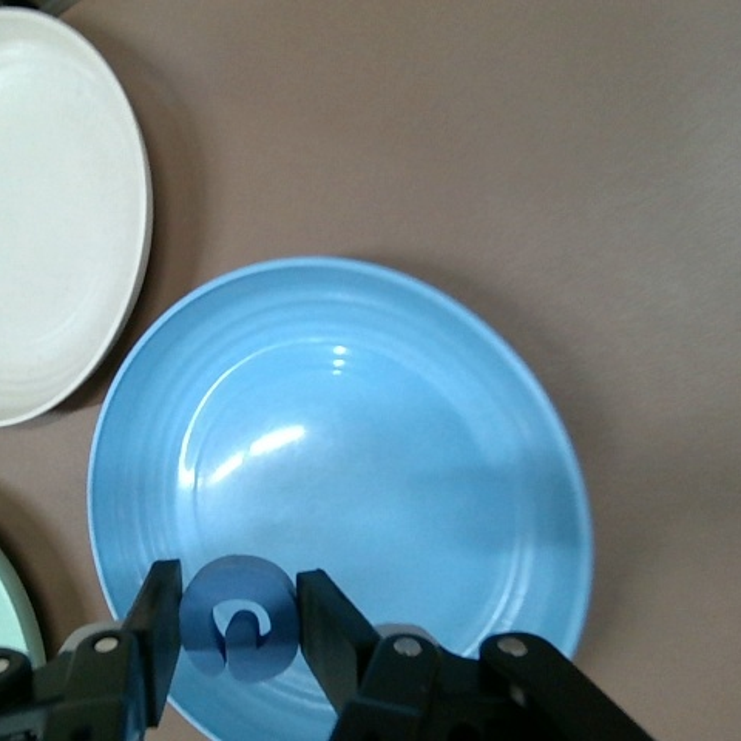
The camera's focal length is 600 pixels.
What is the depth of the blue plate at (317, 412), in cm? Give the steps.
Real size ≈ 18.9 cm
Edge pixels: (99, 422), (580, 477)
Size in pixels = √((580 - 99)² + (477 - 422)²) = 484 px
Distance = focal length · real size / size in pixels = 600 · 18.9 / 484 = 23.4 cm
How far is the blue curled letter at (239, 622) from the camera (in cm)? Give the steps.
Real size ≈ 2.9 cm
Edge pixels: (239, 556), (239, 680)
Size in pixels = 680 - 556 = 124 px
Distance = focal length · real size / size in pixels = 600 · 2.9 / 124 = 14.0 cm
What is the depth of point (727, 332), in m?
0.192
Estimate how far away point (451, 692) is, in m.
0.101
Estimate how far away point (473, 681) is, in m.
0.102
